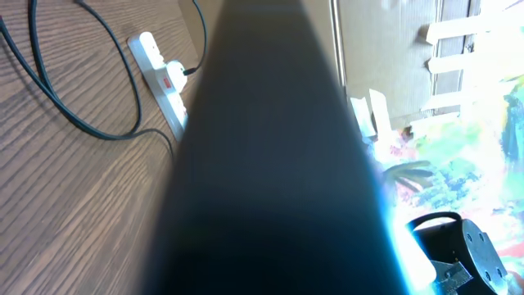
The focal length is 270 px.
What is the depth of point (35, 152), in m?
0.235
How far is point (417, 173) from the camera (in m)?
1.146
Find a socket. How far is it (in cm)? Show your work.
Location: (160, 74)
Edges: (151, 90), (183, 74)
Apparent span = √((183 − 151)² + (90 − 74)²) = 36 px
Actual span ≈ 6.3 cm
Depth = focal length × actual span / apparent span = 270 × 6.3 / 36 = 47.2 cm
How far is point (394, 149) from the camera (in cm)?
108.0
